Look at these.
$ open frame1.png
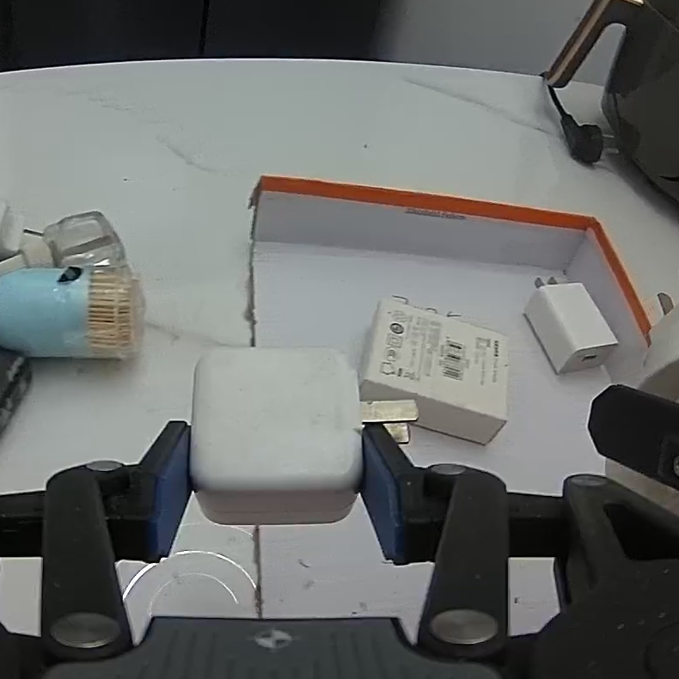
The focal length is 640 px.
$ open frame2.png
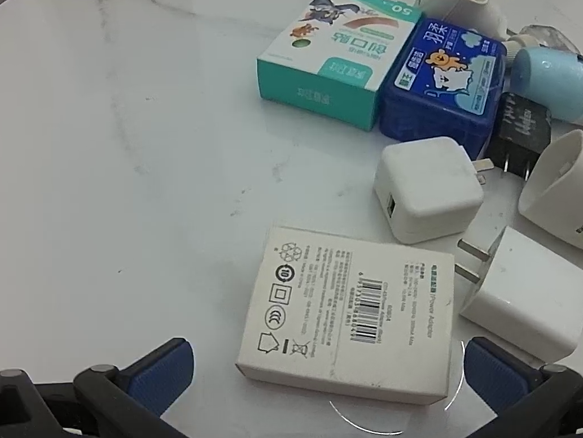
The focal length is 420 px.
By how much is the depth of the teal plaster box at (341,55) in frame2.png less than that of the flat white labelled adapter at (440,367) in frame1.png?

3.9 inches

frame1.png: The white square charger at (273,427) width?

1.5 inches

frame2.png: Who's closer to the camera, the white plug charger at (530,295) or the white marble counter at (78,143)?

the white plug charger

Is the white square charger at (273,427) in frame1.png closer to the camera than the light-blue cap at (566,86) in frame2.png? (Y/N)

Y

